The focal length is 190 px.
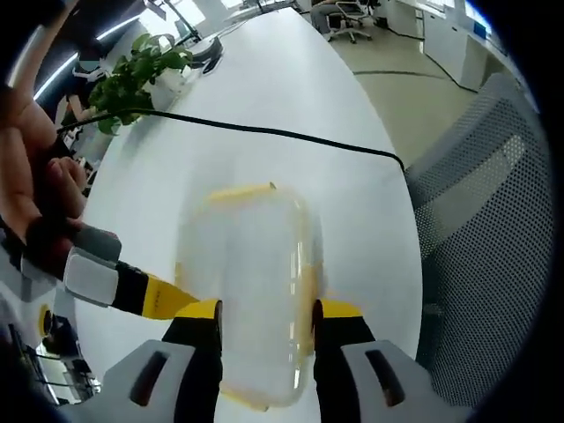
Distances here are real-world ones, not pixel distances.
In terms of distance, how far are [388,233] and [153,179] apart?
0.421 metres

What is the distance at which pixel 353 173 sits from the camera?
0.650ft

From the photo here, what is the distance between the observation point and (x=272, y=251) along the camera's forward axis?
0.199 metres

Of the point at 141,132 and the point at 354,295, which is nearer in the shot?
the point at 354,295

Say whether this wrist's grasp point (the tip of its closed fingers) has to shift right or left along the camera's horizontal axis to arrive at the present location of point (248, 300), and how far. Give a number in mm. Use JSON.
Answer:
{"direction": "left", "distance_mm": 28}

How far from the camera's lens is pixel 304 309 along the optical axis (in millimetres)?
168

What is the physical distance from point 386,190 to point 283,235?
12.6cm

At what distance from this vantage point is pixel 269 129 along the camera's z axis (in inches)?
10.32

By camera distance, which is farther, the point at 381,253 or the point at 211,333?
the point at 381,253

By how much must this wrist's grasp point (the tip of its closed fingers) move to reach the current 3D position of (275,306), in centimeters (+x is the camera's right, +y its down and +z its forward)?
(0.1, 4.6, 5.3)

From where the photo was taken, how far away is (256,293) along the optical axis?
188 millimetres

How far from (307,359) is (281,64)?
0.524 m

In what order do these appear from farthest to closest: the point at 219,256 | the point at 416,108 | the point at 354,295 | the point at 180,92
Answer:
1. the point at 416,108
2. the point at 180,92
3. the point at 219,256
4. the point at 354,295

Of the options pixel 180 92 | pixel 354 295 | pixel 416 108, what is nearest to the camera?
pixel 354 295

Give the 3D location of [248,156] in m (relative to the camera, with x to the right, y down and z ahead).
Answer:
(-0.039, -0.081, 0.256)

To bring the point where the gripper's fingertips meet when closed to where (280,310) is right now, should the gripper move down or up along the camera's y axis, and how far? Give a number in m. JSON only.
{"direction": "down", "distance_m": 0.050}

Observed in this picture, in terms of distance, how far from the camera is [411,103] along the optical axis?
3.493 feet

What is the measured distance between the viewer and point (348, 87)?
0.806ft

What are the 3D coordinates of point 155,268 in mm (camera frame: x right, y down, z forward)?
(-198, 90, 251)

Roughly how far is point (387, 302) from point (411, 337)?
0.179 ft

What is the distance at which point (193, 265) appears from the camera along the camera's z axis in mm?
227

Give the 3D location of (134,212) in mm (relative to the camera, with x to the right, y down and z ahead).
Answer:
(-312, -1, 324)

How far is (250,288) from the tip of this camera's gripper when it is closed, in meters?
0.079

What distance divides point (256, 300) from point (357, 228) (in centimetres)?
13.0

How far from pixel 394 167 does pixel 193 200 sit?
279mm

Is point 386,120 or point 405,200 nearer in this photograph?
point 405,200

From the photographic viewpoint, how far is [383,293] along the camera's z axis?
148 millimetres
